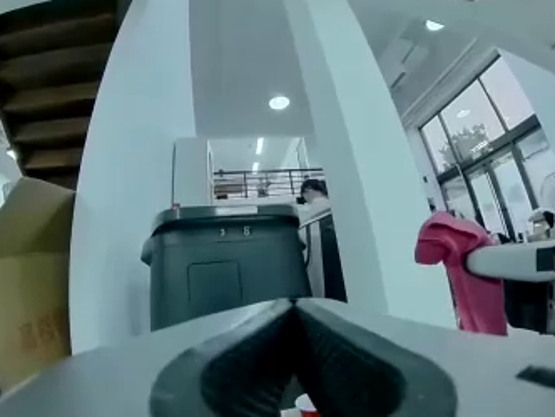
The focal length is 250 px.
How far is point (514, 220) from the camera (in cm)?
446.8
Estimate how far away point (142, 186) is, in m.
1.153
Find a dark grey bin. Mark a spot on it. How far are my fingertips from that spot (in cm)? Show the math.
Where the fingertips would meet: pixel (303, 292), depth ~ 11.0 cm
Dark grey bin: pixel (211, 258), depth ~ 74.3 cm
Forward = object depth - fingertip depth = 74.3 - 11.0 = 63.3 cm
Right of the fingertips ~ -23.9 cm
Down from the fingertips ~ 20.1 cm
Distance = sqrt(forward**2 + right**2 + down**2) = sqrt(63.3**2 + (-23.9)**2 + 20.1**2) = 70.6 cm
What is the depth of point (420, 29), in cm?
403.9
